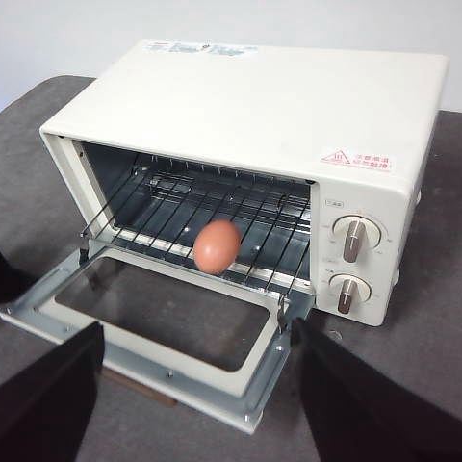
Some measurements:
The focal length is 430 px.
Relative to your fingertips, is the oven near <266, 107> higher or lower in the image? higher
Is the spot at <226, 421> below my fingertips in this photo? yes
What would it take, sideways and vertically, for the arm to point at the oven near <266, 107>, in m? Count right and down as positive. 0.064, -0.032
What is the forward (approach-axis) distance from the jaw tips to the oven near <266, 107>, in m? 0.310
